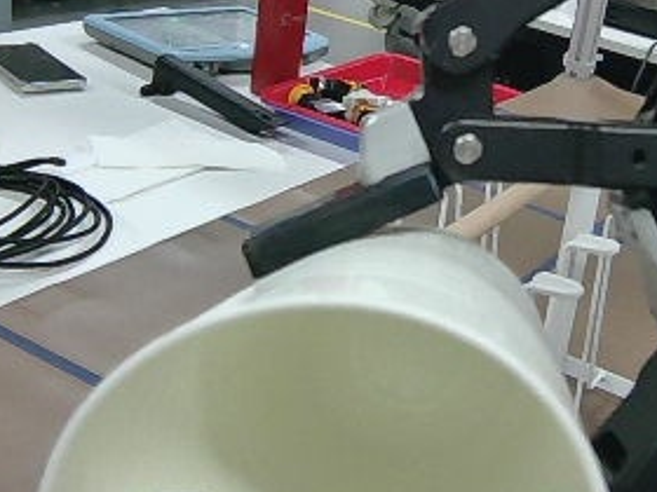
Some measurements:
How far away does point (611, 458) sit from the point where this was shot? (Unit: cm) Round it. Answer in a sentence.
Looking through the camera, point (611, 458) is about 21 centimetres away.

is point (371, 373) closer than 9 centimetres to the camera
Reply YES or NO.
NO

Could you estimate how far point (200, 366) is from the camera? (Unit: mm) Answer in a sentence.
In this image, the depth of point (200, 366) is roughly 168 millimetres.

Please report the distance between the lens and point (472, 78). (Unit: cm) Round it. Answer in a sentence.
The distance from the camera to point (472, 78) is 19 centimetres.

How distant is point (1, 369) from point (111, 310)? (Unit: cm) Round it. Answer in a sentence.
The Euclidean distance from point (111, 310) to point (1, 369) measures 10 centimetres.

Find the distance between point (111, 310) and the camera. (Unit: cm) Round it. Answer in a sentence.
Point (111, 310) is at a depth of 77 centimetres.

